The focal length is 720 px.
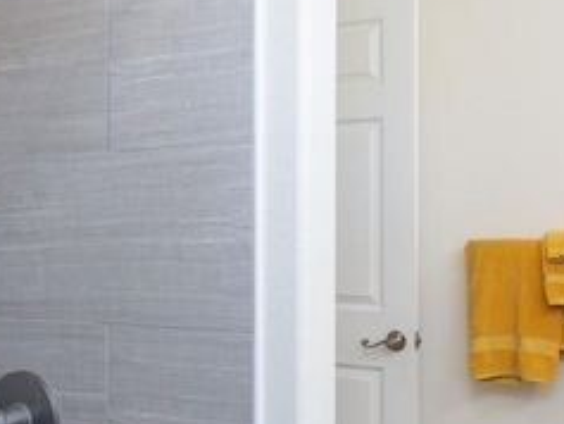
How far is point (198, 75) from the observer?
1.08 m

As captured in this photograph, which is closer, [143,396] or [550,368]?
[143,396]

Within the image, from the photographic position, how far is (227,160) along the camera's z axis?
3.44ft

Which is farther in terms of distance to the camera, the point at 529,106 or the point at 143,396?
the point at 529,106

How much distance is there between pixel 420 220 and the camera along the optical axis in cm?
240

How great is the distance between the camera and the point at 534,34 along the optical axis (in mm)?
2272

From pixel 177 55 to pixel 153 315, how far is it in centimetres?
39

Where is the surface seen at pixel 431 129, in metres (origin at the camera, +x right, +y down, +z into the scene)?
(0.51, -0.27, 2.41)

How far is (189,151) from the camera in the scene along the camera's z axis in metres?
1.08

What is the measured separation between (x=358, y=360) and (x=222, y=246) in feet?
4.65

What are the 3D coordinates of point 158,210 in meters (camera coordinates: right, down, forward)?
(-0.18, 0.00, 1.10)

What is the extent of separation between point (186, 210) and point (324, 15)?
1.16 feet

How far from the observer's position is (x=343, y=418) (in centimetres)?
235

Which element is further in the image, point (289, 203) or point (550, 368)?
point (550, 368)

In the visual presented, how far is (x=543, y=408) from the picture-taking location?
7.16 ft

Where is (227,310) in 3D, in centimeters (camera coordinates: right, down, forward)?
(-8, 14, 103)

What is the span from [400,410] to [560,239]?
29.2 inches

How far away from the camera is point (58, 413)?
3.80 feet

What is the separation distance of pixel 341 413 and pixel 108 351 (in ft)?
4.56

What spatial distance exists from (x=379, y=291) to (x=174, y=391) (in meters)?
1.36

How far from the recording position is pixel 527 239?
2204mm
